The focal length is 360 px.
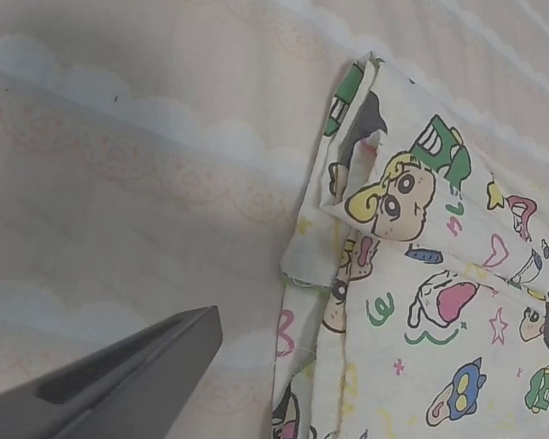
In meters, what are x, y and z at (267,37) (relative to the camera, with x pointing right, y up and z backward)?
(-0.006, 0.080, -0.148)

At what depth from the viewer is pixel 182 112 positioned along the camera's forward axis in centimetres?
13.6

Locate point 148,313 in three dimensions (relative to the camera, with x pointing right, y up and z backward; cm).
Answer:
(-4.6, -3.5, -13.4)

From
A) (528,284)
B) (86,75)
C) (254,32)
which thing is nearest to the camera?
(86,75)

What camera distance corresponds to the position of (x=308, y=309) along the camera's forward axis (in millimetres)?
156

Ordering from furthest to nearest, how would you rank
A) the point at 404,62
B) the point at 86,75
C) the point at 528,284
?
the point at 528,284 → the point at 404,62 → the point at 86,75

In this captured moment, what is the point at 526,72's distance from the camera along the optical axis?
0.795ft

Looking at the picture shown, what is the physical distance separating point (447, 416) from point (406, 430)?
0.035 meters

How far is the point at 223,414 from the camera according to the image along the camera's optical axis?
142 millimetres

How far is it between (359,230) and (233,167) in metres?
0.058

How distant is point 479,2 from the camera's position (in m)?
0.216

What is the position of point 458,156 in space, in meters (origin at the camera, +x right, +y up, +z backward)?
(0.099, 0.032, -0.174)

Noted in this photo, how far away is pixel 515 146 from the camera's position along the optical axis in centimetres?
23.0

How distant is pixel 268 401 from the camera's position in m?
0.150

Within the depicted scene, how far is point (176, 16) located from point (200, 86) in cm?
3.1

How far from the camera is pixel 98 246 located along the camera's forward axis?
12.7 cm

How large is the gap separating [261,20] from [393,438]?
213 mm

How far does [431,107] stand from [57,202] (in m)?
0.171

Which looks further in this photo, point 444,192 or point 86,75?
point 444,192

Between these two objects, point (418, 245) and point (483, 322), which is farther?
point (483, 322)

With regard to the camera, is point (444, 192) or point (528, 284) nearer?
point (444, 192)

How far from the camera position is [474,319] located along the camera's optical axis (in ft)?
0.624

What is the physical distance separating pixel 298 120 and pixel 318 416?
0.126m
